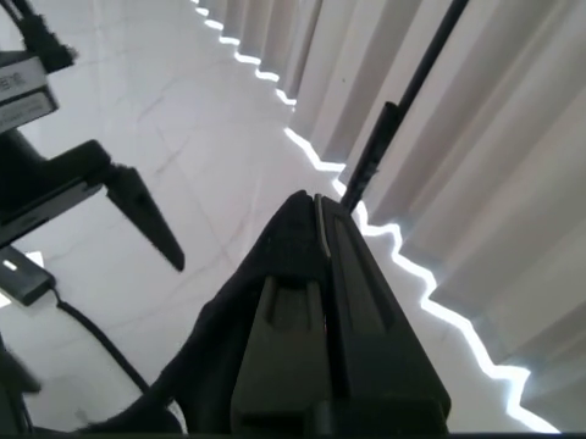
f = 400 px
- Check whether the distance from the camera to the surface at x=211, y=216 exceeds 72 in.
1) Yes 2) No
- 2) No
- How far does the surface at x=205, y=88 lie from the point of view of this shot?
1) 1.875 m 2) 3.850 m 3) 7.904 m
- 1) 1.875 m
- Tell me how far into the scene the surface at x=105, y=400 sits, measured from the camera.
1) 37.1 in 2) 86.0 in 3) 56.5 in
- 1) 37.1 in
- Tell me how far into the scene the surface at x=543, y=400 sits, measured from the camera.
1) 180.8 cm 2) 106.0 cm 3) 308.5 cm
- 2) 106.0 cm
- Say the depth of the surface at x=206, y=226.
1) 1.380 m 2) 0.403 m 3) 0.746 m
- 1) 1.380 m
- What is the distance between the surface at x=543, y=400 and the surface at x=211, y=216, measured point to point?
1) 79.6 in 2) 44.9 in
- 2) 44.9 in
